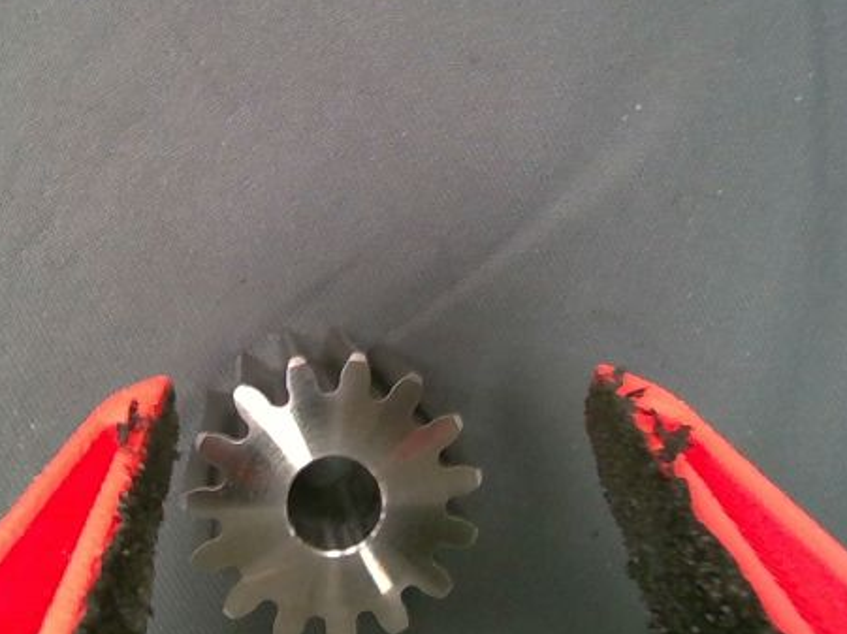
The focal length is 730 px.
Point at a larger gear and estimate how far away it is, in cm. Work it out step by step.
Location: (326, 503)
Endpoints: (321, 618), (346, 363)
Span in pixels = sqrt((346 - 321)^2 + (618 - 363)^2) = 256 px
Physical span ≈ 3.6 cm
Depth = focal length * physical span / span in pixels = 730 * 3.6 / 256 = 10.3 cm
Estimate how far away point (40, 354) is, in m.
0.139
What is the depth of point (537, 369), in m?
0.148
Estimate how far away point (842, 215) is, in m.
0.151
